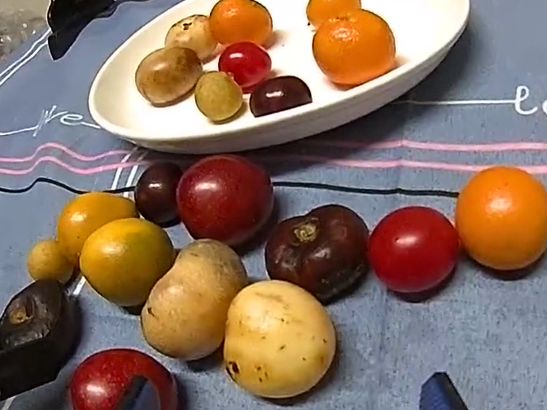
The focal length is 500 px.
- breadth of the pale yellow fruit at (279, 340): 4 cm
